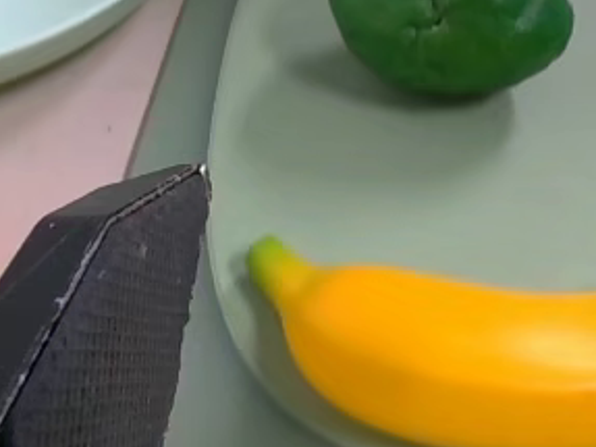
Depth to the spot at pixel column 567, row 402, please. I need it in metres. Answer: about 0.16 m
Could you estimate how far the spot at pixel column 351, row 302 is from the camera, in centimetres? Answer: about 17 cm
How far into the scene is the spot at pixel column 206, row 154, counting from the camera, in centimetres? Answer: about 23 cm
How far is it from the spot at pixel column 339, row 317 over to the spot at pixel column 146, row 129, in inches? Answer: about 4 in
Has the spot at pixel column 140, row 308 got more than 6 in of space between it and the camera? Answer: no
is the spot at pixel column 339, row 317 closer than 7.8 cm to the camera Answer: no
